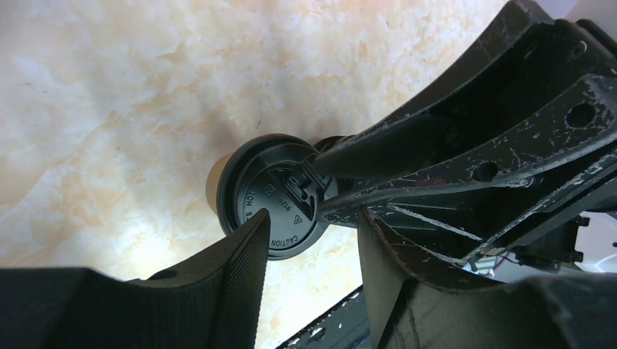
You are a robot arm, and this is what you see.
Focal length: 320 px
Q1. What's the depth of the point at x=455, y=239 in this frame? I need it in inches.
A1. Its depth is about 6.4 inches.

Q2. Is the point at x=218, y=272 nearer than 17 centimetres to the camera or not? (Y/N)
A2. Y.

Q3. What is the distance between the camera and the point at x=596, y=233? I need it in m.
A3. Maybe 0.386 metres.

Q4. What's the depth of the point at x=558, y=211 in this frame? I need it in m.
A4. The point at x=558, y=211 sits about 0.127 metres away.

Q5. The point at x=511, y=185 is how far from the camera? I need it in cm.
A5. 11.8 centimetres.

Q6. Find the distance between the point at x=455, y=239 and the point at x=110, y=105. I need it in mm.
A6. It's about 255 millimetres.

